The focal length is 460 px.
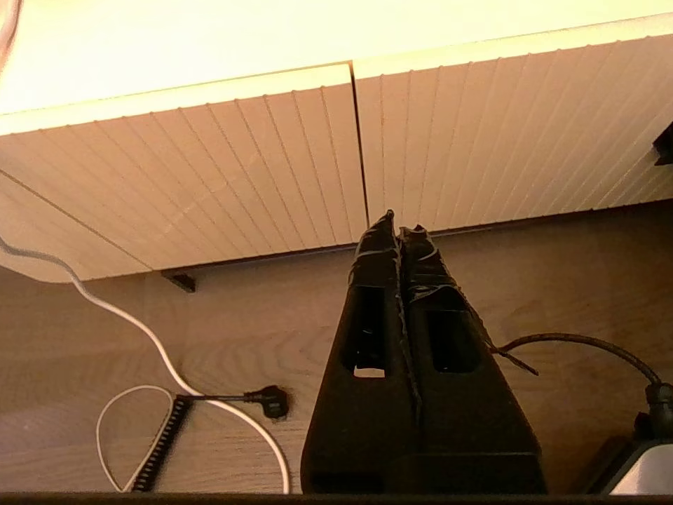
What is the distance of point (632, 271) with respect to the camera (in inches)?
30.95

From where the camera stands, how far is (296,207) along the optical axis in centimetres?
54.6

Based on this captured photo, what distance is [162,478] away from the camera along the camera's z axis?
2.688ft

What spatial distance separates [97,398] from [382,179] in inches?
29.98

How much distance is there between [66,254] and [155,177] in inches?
10.10

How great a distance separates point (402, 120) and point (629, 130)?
24.3 centimetres

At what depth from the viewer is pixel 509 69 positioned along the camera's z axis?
14.03 inches

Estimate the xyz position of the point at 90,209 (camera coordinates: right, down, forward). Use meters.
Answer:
(-0.269, -0.047, 0.504)

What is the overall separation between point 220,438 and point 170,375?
0.167 m

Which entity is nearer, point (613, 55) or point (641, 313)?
point (613, 55)

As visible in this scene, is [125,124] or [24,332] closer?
[125,124]

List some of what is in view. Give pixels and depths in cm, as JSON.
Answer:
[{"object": "ribbed panels", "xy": [238, 169], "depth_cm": 45.4}]

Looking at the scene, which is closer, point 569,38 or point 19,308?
point 569,38

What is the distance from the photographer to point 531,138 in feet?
1.458

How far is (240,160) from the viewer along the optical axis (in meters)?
0.438

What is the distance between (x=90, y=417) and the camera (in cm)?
89.1

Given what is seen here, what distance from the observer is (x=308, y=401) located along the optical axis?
848mm

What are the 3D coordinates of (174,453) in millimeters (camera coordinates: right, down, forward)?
(-298, 370, 837)
